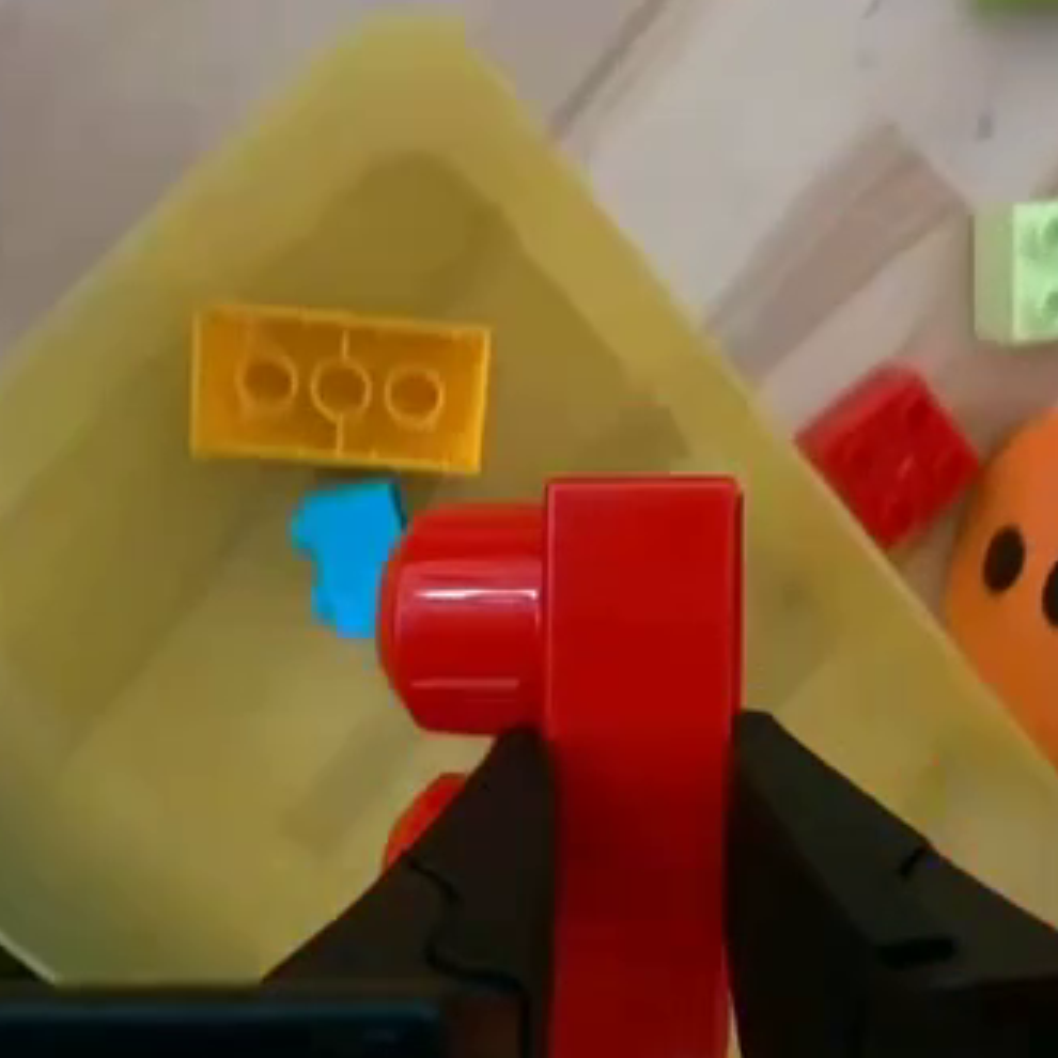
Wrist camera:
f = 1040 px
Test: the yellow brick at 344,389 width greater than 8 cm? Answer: no
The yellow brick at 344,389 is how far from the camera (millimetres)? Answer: roughly 233 mm
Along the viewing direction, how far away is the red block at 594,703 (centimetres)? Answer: roughly 10.1 cm
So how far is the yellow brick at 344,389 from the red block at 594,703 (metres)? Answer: roughly 0.151 m
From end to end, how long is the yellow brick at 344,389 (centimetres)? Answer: roughly 6.6 cm
